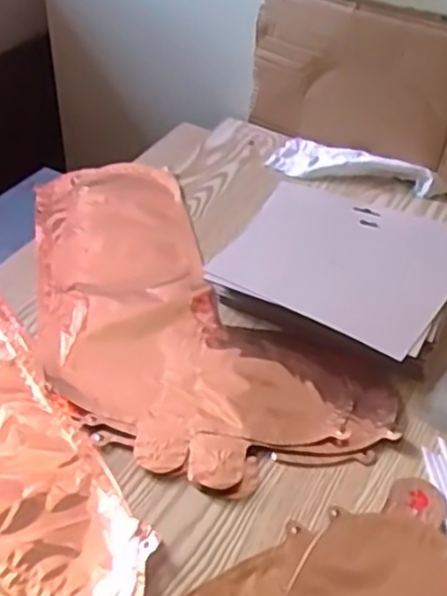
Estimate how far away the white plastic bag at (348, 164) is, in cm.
80.8
